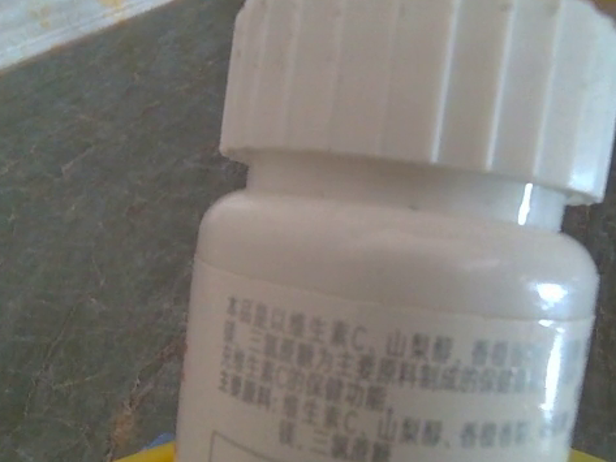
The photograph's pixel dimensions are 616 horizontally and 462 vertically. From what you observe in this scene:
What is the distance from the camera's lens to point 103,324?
28.9cm

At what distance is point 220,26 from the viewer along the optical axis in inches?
20.70

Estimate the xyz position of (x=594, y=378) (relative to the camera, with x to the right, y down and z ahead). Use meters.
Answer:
(0.152, 0.078, 0.258)

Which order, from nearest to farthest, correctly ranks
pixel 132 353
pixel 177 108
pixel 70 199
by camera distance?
pixel 132 353, pixel 70 199, pixel 177 108

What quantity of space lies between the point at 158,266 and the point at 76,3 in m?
0.32

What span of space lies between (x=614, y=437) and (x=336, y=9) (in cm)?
26.6

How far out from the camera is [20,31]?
47.3 cm

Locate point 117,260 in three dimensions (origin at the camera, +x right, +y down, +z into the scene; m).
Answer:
(-0.116, 0.019, 0.320)

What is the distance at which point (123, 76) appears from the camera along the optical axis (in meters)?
0.47

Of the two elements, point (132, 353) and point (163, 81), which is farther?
point (163, 81)

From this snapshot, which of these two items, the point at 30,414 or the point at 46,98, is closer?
the point at 30,414

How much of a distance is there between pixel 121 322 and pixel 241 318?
0.845 feet

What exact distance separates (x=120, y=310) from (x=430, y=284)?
277 mm

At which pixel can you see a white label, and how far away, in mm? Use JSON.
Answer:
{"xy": [384, 405], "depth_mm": 48}

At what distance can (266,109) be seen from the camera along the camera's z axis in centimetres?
5.8

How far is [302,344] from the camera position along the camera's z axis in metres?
0.05

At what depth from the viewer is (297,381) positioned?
0.05m

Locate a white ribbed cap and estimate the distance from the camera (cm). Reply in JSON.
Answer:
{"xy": [423, 67], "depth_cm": 5.0}

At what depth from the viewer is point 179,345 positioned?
10.96 inches
